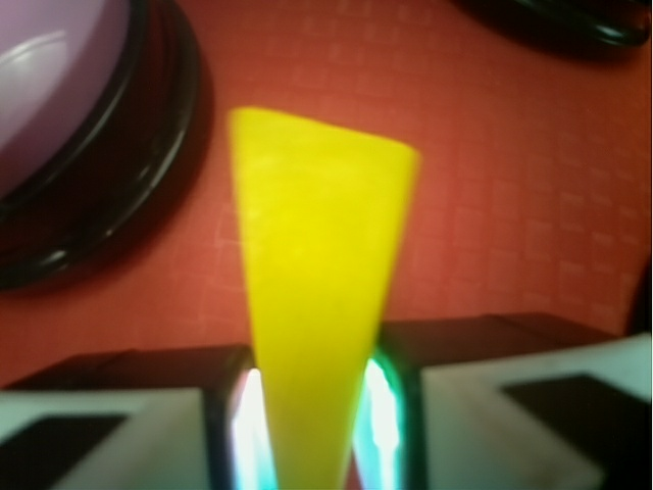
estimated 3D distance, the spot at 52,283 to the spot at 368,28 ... 100mm
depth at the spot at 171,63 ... 69mm
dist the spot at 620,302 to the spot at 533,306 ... 23mm
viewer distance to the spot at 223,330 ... 71mm
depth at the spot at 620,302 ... 72mm
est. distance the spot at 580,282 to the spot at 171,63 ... 103mm
